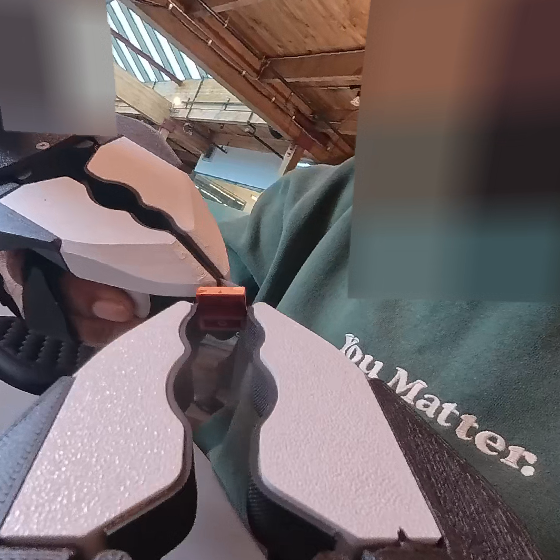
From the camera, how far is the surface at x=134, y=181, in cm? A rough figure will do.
The surface at x=134, y=181 sits 17 centimeters from the camera.
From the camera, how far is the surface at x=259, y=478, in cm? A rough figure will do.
The surface at x=259, y=478 sits 7 centimeters from the camera.
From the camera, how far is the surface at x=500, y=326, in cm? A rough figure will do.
The surface at x=500, y=326 sits 24 centimeters from the camera.
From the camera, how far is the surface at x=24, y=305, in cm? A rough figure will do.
The surface at x=24, y=305 sits 17 centimeters from the camera.
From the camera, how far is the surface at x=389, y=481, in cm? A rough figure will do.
The surface at x=389, y=481 sits 7 centimeters from the camera.
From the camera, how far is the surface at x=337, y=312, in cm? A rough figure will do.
The surface at x=337, y=312 sits 32 centimeters from the camera.
